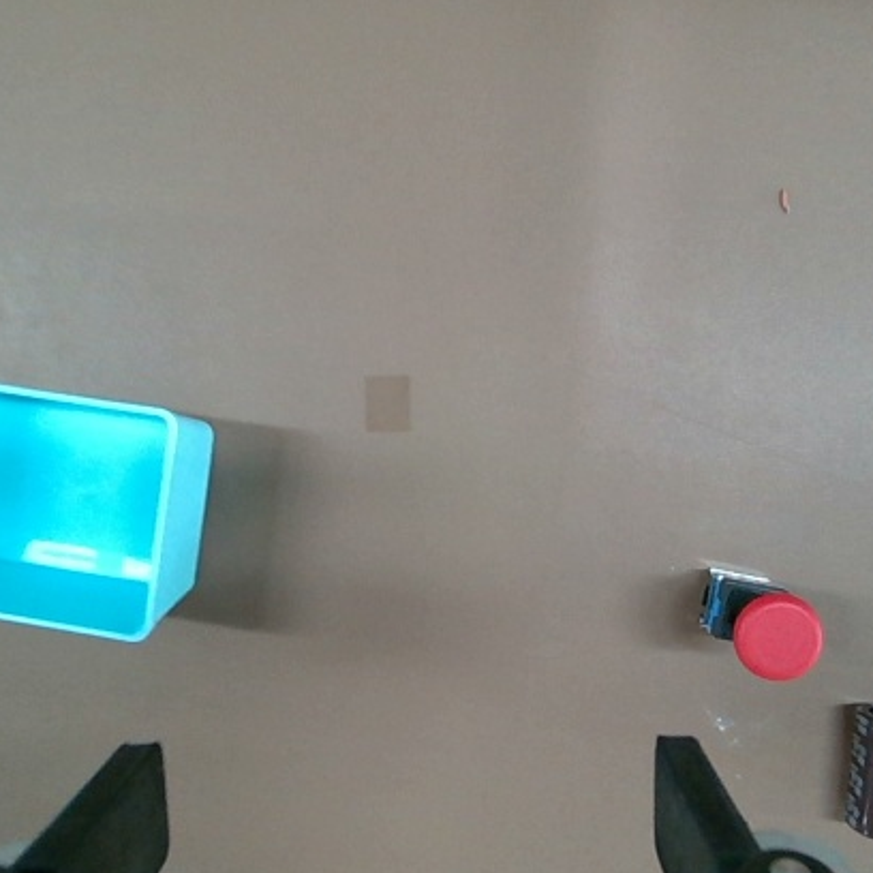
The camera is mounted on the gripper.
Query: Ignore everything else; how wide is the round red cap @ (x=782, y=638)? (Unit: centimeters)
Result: Close to 3.8 cm.
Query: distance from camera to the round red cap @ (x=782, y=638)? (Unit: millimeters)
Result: About 358 mm.
